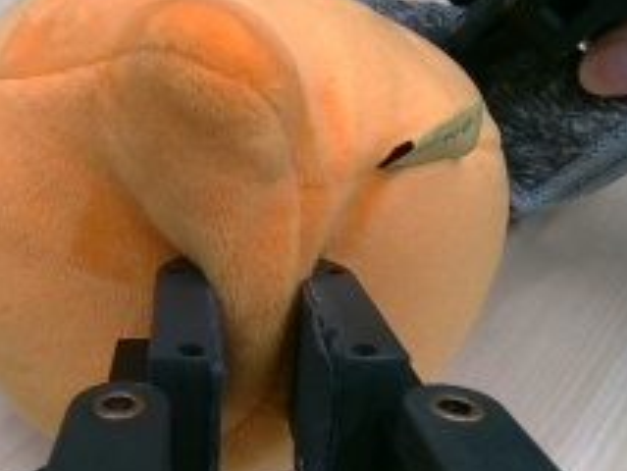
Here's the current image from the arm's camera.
The Euclidean distance from the point at <92, 422> to the orange plush toy located at <189, 175> measures 1.5 in.
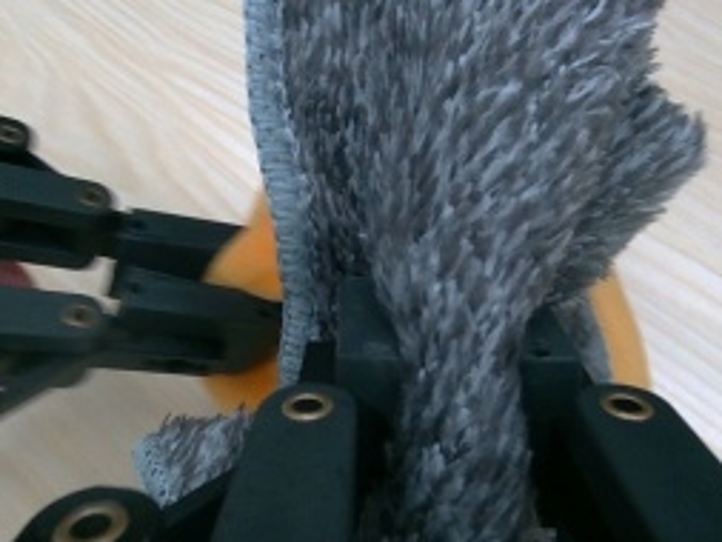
The Euclidean distance from the grey shaggy cloth located at <475, 141> to the point at <212, 7> measures 11.6 in.
